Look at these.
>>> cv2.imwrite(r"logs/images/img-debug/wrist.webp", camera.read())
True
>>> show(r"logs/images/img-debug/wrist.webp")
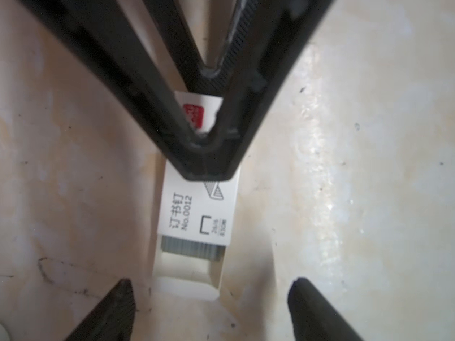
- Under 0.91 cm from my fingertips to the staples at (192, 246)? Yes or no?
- no
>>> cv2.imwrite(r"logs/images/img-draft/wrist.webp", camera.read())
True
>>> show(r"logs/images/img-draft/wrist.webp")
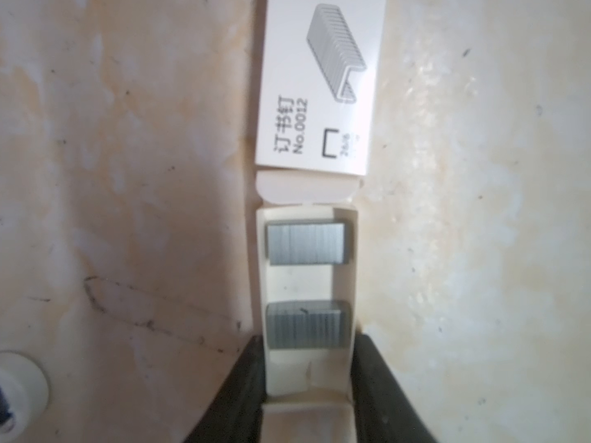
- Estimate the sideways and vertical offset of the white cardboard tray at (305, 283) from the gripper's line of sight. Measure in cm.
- 0.0 cm left / 2.4 cm up
